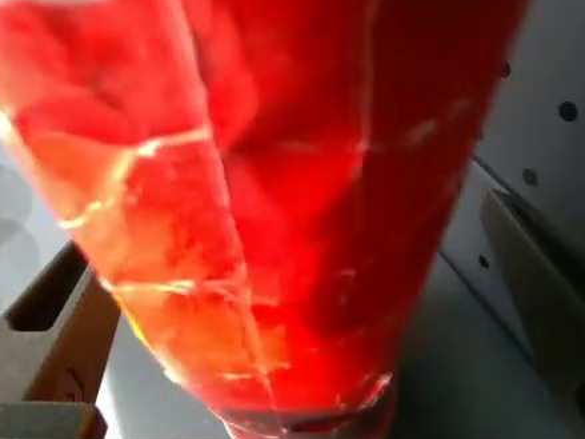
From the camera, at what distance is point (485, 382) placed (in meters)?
0.17

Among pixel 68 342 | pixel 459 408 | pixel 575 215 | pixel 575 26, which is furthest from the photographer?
pixel 459 408

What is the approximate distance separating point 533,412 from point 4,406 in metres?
0.17

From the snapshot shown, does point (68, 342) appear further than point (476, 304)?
No

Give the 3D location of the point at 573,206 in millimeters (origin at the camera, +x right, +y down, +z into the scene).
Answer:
(82, -4, 129)

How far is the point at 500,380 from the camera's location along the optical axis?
0.571 ft

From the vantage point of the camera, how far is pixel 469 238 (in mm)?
177

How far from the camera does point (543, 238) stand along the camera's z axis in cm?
9.9

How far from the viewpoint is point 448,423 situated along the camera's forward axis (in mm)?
166

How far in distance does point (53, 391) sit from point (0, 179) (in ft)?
0.76

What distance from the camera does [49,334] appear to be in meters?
0.08

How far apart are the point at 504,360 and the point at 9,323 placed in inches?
6.83

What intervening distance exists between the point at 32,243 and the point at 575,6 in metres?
0.25

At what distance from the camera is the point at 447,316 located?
191 millimetres

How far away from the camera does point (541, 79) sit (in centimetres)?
12.0

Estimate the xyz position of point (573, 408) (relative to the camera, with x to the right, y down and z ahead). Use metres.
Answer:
(0.054, 0.036, 0.085)

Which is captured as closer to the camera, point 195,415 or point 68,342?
point 68,342

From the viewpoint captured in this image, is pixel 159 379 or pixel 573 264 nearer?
pixel 573 264

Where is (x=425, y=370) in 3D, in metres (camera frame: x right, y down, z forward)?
(0.054, 0.061, 0.179)

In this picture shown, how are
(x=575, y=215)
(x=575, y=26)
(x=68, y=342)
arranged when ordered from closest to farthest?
(x=68, y=342), (x=575, y=26), (x=575, y=215)

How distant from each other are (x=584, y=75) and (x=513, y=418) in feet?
0.41

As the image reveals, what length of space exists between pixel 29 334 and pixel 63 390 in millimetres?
12

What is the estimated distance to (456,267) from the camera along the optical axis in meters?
0.20
